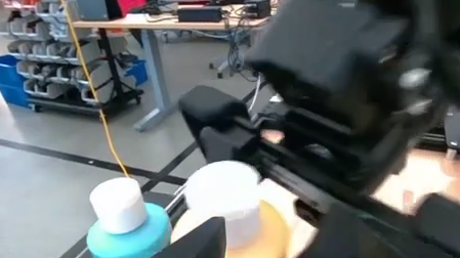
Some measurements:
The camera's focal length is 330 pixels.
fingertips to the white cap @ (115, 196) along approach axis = 3 inches
